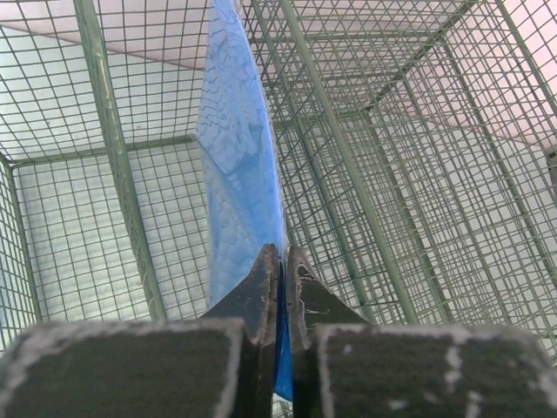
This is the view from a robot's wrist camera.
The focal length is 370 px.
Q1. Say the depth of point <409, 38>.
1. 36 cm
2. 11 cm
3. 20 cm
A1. 1

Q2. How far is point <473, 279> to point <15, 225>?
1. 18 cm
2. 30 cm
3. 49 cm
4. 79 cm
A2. 3

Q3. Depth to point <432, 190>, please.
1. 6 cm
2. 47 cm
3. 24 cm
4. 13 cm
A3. 2

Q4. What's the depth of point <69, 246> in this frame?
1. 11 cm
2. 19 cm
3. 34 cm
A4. 3

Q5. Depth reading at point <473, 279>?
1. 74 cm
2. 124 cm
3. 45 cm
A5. 3

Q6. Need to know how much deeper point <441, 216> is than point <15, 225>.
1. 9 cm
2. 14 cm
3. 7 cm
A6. 2

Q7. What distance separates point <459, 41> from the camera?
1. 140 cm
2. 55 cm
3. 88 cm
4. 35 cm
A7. 4

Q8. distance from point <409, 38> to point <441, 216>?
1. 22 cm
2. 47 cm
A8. 1

